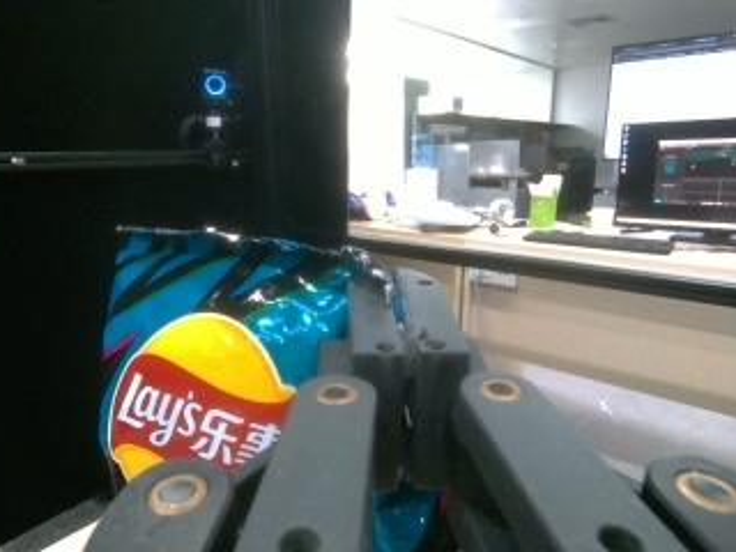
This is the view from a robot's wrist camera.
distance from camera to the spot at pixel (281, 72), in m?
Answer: 1.45 m.
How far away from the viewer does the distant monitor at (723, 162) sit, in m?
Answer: Looks like 1.60 m.
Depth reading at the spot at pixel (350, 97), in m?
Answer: Its depth is about 1.39 m.
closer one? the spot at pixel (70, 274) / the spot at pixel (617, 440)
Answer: That would be the spot at pixel (70, 274).
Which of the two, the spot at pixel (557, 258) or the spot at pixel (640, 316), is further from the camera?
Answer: the spot at pixel (640, 316)
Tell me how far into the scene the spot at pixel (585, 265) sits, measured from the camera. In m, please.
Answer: The spot at pixel (585, 265) sits about 1.11 m away.
